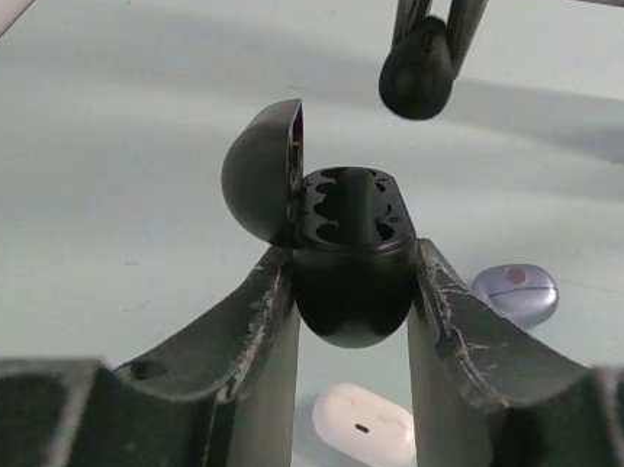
Input: What's the depth to the earbud in cm?
Output: 13.5 cm.
Input: Please work out how wide the earbud is. In cm, please.
Output: About 1.5 cm across.
Input: What length does the earbud have in cm?
Output: Best guess, 2.3 cm.
Input: From the camera, how far is the black charging case in cm?
Output: It's about 11.2 cm away.
Input: Tell me how far it is between the earbud near x=417, y=83 and the black charging case near x=349, y=254. In cm, please.
Output: Somewhere around 4.4 cm.
